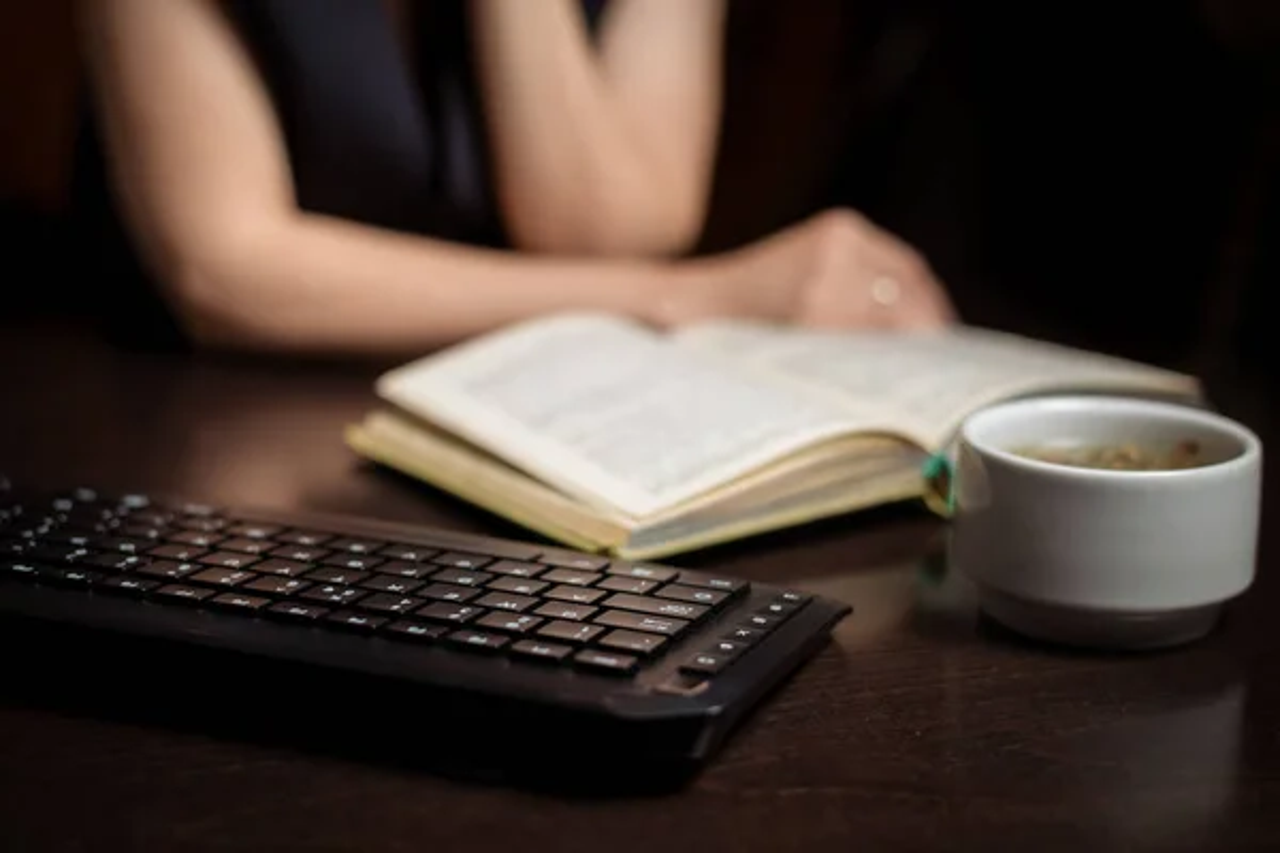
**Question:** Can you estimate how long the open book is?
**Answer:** approximately 283 mm

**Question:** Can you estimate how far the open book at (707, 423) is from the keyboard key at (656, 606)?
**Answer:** approximately 153 mm

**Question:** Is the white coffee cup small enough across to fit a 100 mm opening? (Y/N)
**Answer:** Y

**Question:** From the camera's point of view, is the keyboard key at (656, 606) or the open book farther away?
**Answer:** the open book

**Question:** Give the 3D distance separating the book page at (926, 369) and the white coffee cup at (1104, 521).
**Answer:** approximately 199 mm

